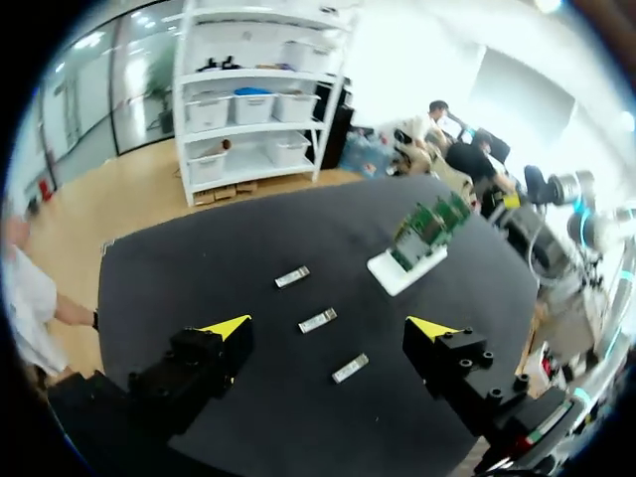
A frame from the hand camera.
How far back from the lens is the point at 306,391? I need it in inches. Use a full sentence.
Seen from the camera, the point at 306,391 lies at a depth of 8.8 inches.
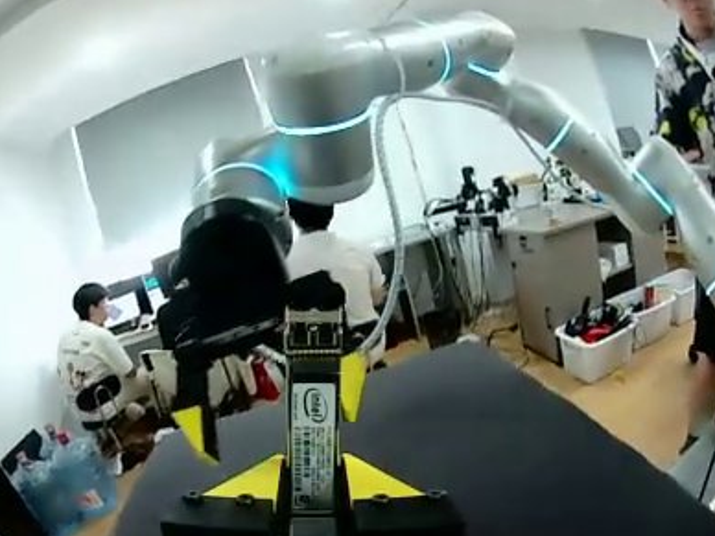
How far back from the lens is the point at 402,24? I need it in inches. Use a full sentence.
Seen from the camera, the point at 402,24 lies at a depth of 16.3 inches.
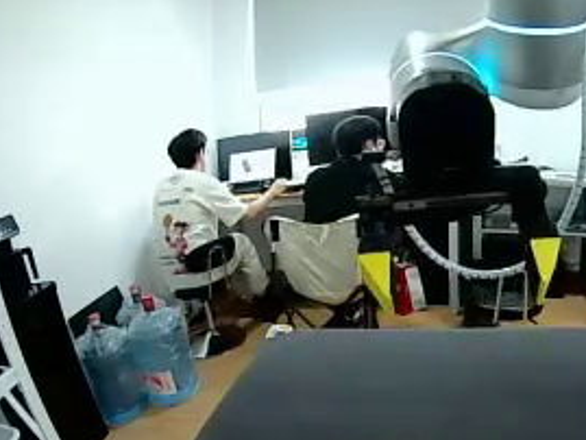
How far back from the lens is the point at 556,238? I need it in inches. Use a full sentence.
Seen from the camera, the point at 556,238 lies at a depth of 10.0 inches.
